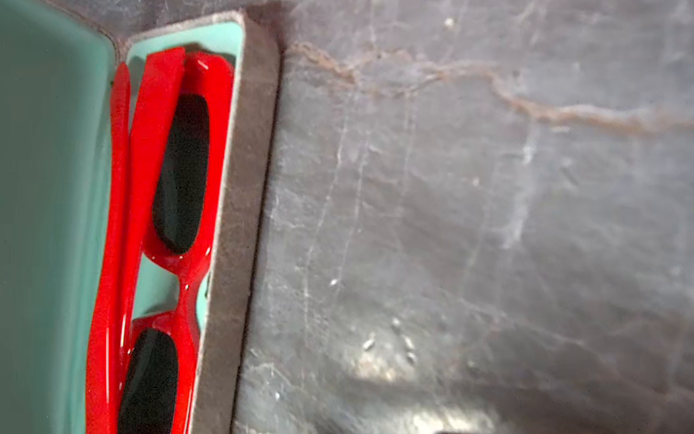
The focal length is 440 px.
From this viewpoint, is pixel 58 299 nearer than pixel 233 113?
No

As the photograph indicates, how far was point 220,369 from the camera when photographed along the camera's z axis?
125mm

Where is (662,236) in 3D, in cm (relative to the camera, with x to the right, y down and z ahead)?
(5.0, 0.3, 8.2)

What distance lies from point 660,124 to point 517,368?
46mm

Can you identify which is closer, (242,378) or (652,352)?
(652,352)

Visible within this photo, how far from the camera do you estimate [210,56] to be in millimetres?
132

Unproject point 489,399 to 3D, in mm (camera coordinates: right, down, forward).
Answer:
(27, 34, 93)

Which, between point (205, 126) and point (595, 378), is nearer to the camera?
point (595, 378)

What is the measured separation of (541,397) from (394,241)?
0.134 feet

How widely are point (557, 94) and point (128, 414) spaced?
0.535ft

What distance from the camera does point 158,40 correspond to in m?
0.142

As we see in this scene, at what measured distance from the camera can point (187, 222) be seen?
146 mm

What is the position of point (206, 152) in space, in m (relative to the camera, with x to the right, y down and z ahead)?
(-0.047, -0.020, 0.141)

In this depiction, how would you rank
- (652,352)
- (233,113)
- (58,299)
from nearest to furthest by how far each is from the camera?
1. (652,352)
2. (233,113)
3. (58,299)

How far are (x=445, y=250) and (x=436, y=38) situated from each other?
0.147 feet

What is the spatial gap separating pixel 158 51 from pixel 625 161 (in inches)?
4.89

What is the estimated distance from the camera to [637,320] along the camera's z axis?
3.26 inches

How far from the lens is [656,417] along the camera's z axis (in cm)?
8.0

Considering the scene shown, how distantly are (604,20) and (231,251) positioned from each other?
0.314 ft

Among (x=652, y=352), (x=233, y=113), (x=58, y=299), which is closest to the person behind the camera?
(x=652, y=352)

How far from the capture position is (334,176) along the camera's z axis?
0.387ft

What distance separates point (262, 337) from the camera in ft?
0.417

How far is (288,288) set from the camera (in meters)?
0.123
